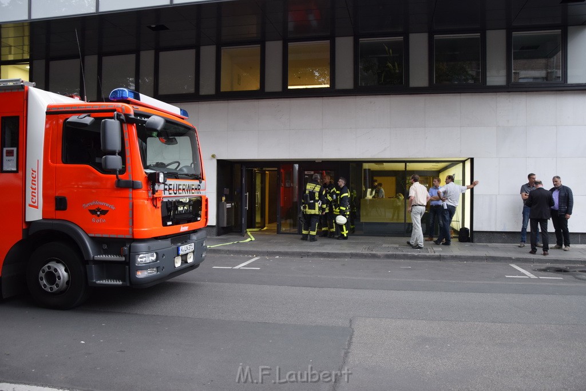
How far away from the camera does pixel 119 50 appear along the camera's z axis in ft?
50.0

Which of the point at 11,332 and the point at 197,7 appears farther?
the point at 197,7

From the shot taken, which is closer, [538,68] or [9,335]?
[9,335]

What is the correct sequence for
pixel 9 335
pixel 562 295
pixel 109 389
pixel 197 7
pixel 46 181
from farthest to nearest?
pixel 197 7
pixel 562 295
pixel 46 181
pixel 9 335
pixel 109 389

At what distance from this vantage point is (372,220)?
14.6 meters

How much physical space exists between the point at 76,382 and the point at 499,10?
12811 millimetres

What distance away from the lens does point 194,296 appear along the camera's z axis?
678cm

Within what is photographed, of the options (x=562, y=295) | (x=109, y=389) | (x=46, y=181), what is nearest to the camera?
(x=109, y=389)

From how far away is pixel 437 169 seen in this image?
14289 mm

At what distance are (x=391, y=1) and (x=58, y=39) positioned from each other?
34.5 feet

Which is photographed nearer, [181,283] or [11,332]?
[11,332]

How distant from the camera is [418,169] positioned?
1422 centimetres

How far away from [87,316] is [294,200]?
388 inches

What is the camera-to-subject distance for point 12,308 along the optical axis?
5.97 meters

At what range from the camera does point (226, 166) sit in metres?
15.2

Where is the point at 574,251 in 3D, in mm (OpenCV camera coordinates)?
(7450, 1467, 11297)

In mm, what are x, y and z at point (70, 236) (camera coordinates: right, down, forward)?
(-2968, 541, 5691)

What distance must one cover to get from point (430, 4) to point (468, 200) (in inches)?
232

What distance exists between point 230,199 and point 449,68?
8.47m

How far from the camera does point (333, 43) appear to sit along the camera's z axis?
13945 mm

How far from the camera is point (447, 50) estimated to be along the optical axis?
1334 cm

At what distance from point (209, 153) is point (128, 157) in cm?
903

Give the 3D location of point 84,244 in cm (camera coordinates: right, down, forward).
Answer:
(-271, 63, 557)
